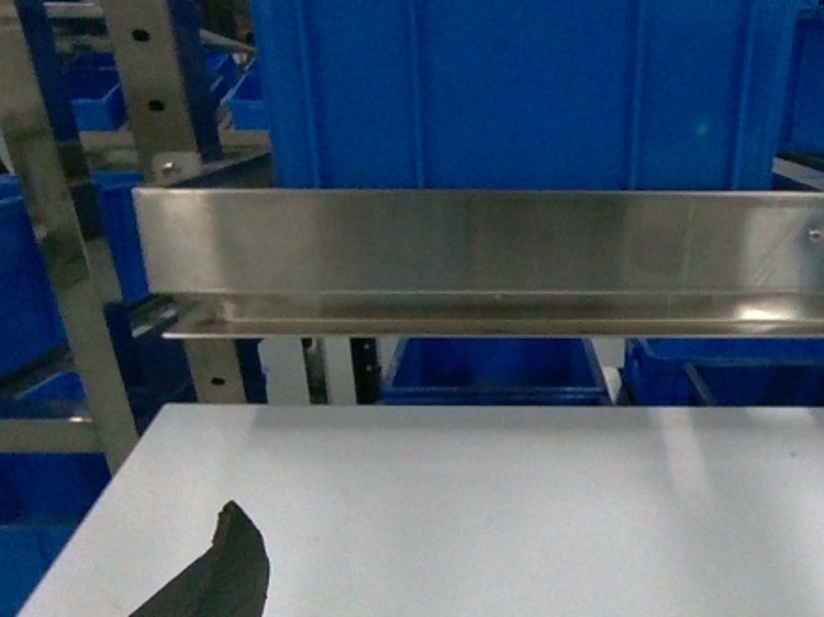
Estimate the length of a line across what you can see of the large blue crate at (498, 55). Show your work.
Physical size: about 33.0 cm
Endpoints: (258, 55), (789, 55)
Size in the image = 789 - 258 = 531 px
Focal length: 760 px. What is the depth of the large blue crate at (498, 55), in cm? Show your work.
Distance from the camera = focal length * physical size / size in the image = 760 * 33.0 / 531 = 47.2 cm
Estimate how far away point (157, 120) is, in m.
0.585
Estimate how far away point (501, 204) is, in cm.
48.3
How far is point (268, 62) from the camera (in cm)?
47.0
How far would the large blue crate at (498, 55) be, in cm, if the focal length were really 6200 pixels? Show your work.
Distance from the camera = focal length * physical size / size in the image = 6200 * 33.0 / 531 = 385.3 cm
